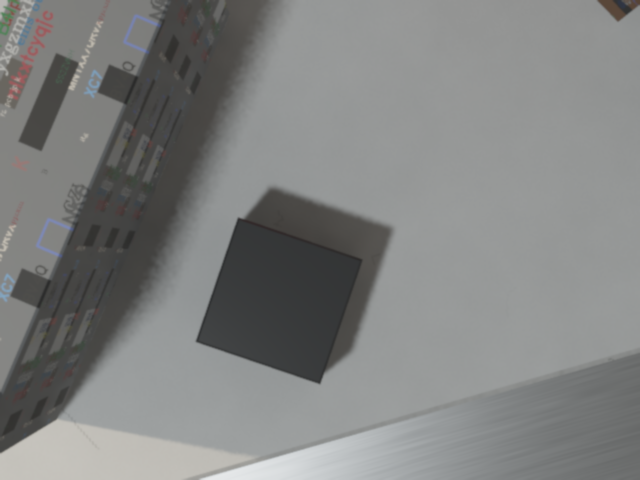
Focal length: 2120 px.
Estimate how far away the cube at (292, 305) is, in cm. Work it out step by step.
Real size: about 4.5 cm
Opposite edges: (217, 279), (341, 322)
Size in pixels = sqrt((341 - 217)^2 + (322 - 279)^2) = 131 px
Distance from the camera = focal length * real size / size in pixels = 2120 * 4.5 / 131 = 72.8 cm
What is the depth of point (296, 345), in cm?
72.3
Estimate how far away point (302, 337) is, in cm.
72.3
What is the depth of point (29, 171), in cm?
57.4
